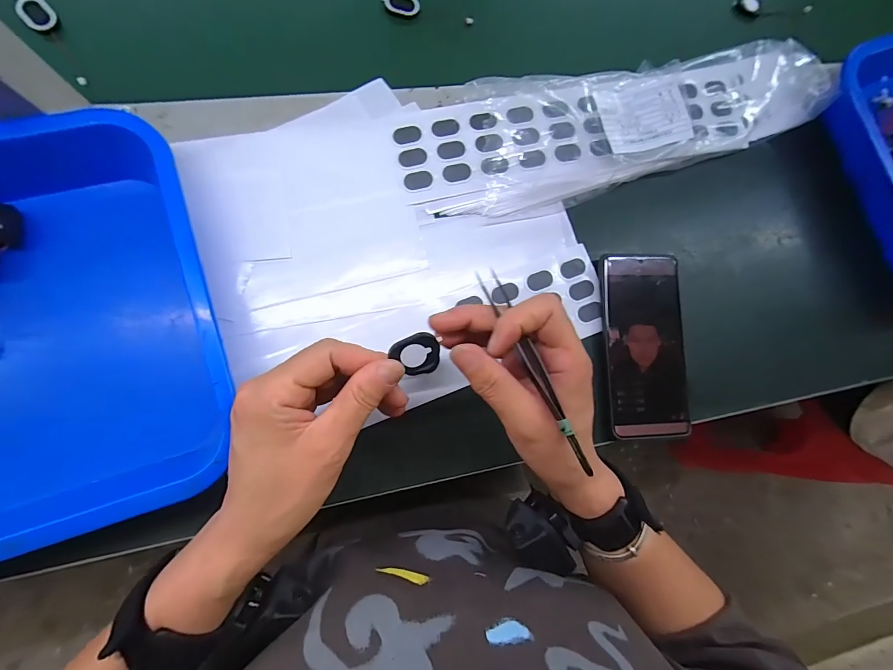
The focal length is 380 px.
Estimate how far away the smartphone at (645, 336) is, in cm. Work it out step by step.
Opposite edges: (637, 254), (652, 438)
True size parallel to the image plane ~ 16.4 cm
Size in the image = sqrt((652 - 637)**2 + (438 - 254)**2) = 185 px
Depth = focal length * true size / size in the image = 380 * 16.4 / 185 = 33.7 cm
